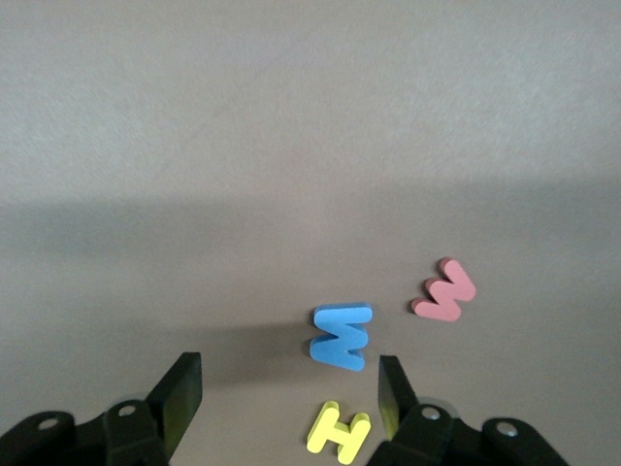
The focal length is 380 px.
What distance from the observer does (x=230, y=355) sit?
21.6 cm

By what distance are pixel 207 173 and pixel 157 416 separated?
121mm

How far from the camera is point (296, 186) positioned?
200mm

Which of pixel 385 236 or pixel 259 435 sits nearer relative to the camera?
pixel 385 236

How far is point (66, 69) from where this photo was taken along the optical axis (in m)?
0.186

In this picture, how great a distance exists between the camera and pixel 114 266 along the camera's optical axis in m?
0.205

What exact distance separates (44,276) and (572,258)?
0.294 metres

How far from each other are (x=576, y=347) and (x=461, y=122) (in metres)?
0.149

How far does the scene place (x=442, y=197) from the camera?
0.664ft

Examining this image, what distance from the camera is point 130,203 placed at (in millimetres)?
199

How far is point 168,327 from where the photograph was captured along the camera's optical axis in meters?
0.212

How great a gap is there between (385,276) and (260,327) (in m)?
0.076

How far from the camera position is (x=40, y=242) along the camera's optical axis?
20.1 cm

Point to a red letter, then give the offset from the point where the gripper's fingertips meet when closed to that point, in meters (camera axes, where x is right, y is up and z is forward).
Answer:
[444, 289], offset (0.082, 0.034, 0.039)

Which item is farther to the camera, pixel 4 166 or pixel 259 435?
pixel 259 435

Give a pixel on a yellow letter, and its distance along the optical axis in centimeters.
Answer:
[340, 432], 21.8 centimeters

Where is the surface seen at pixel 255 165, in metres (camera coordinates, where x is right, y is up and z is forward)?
(-0.030, 0.037, 0.197)

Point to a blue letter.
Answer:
[342, 336]

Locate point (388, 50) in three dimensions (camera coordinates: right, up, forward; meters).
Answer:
(0.038, 0.094, 0.188)
